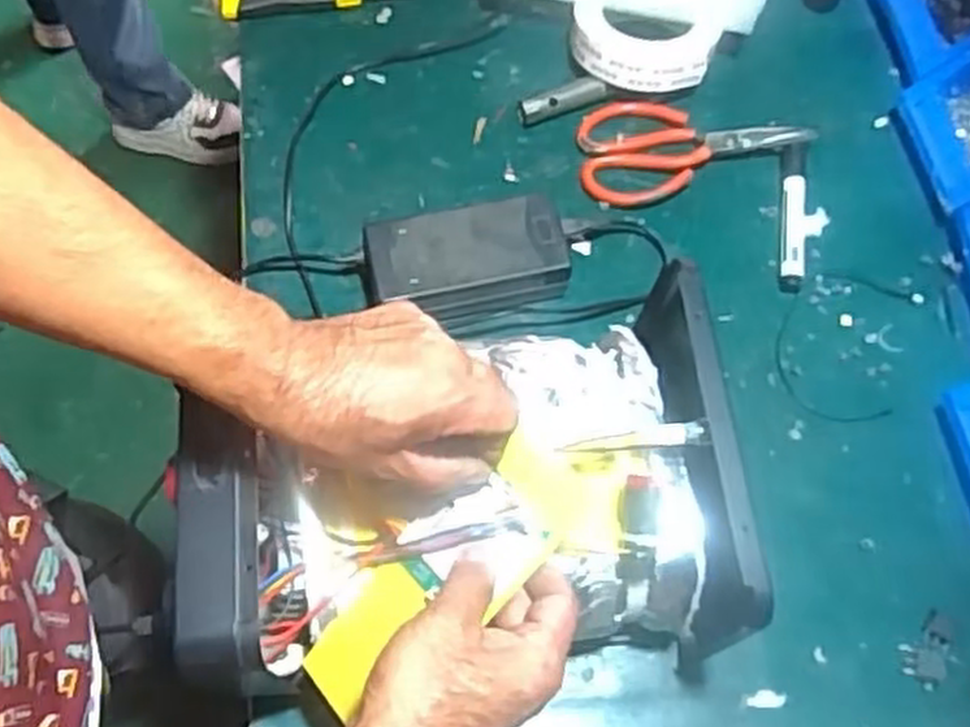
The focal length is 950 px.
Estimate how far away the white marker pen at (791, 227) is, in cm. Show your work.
Edges: (794, 146), (792, 290)
Physical size parallel to the image plane: about 11.2 cm
Size in pixels = sqrt((794 - 792)^2 + (290 - 146)^2) = 144 px
Depth = focal length * physical size / size in pixels = 950 * 11.2 / 144 = 73.9 cm
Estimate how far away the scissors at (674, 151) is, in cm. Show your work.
Edges: (580, 121), (803, 150)
Physical size parallel to the image plane: about 18.4 cm
Size in pixels = sqrt((803 - 580)^2 + (150 - 121)^2) = 225 px
Depth = focal length * physical size / size in pixels = 950 * 18.4 / 225 = 77.7 cm
